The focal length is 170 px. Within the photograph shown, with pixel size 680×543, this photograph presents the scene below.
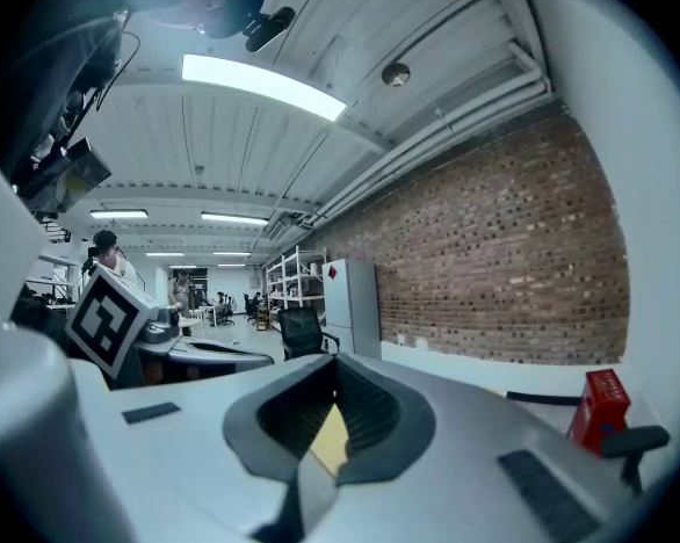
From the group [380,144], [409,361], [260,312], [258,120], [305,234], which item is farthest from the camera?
[260,312]

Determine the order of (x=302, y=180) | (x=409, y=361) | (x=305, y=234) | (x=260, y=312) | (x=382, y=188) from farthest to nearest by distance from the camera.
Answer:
(x=260, y=312)
(x=305, y=234)
(x=302, y=180)
(x=382, y=188)
(x=409, y=361)

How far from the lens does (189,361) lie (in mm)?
121

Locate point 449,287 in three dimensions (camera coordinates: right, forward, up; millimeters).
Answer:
(1079, 1562, -160)

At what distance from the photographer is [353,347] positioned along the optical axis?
1.93m

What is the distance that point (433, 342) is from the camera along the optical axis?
1.69 m

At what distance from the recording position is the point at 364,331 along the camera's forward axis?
81.96 inches

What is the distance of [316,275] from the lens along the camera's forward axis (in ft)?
10.14

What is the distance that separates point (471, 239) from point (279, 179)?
2541mm

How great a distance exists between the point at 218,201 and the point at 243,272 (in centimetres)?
326.5

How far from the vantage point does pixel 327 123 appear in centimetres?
126.4

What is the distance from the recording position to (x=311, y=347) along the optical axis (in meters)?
1.83

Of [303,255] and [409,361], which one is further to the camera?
[303,255]

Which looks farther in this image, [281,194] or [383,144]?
[281,194]

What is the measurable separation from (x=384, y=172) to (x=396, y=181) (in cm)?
28.3

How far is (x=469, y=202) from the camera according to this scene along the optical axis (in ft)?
4.44

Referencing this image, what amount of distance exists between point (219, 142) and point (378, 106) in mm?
1701

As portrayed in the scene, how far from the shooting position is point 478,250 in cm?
132.7

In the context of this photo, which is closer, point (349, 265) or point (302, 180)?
point (349, 265)

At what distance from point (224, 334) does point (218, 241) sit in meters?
2.51

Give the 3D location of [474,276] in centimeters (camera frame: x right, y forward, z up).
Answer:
(121.8, 136.9, -5.5)

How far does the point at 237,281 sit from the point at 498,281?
5904mm

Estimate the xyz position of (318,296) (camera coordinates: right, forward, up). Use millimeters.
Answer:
(-389, 3142, -456)
